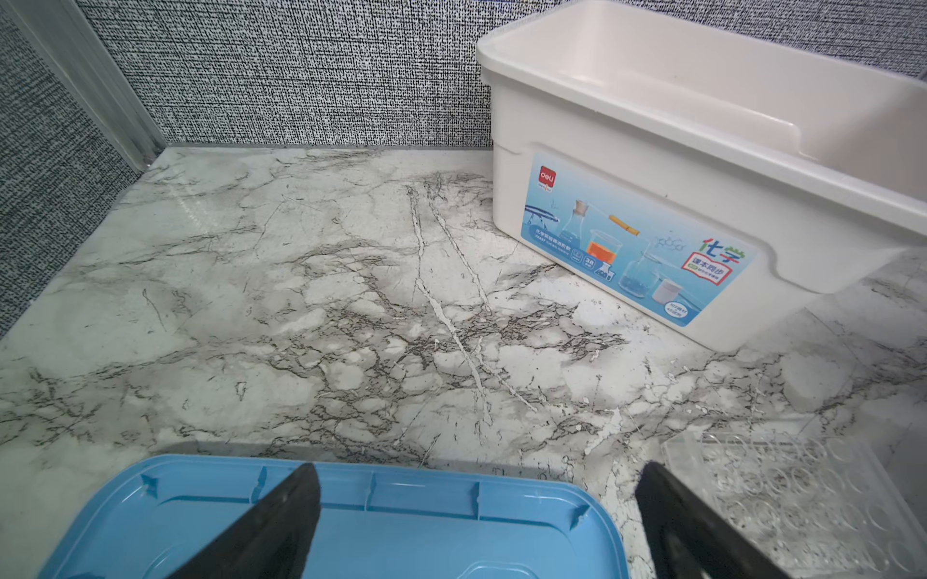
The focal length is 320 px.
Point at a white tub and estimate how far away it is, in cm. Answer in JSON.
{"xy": [732, 139], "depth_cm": 18.9}
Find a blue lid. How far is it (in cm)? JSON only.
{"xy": [403, 521], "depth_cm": 21.2}
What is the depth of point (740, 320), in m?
0.266
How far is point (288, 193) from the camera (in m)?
0.404
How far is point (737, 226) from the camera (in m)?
0.219
